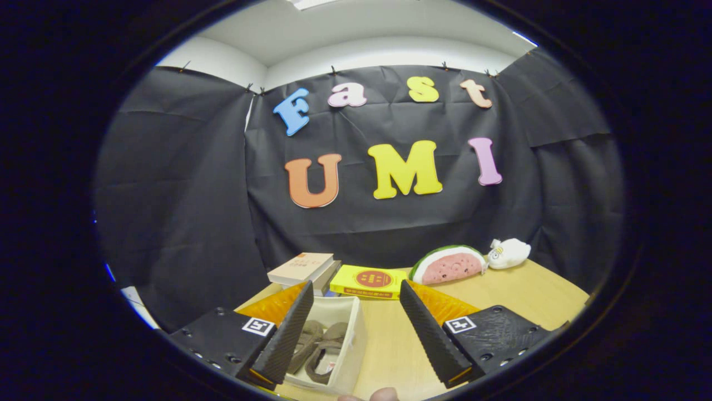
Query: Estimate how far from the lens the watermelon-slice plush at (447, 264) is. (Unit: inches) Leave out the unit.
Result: 21.4
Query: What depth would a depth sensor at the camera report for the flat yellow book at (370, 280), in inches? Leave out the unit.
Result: 22.4
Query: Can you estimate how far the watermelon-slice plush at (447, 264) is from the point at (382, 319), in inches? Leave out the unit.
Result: 12.1
